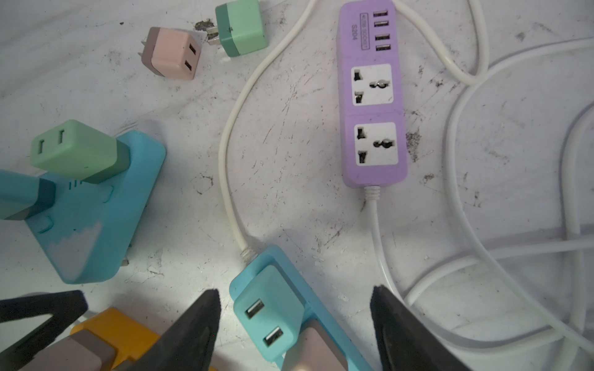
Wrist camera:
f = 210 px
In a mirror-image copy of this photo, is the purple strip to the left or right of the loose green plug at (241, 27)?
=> Left
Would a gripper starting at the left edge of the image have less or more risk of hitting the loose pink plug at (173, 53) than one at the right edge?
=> More
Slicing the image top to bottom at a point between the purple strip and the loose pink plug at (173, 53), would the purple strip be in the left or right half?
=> Right
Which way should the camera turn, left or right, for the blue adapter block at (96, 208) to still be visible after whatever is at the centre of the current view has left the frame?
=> Left
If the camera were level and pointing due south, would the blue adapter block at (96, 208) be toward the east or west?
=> East
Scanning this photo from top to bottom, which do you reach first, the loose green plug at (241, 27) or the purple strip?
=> The loose green plug
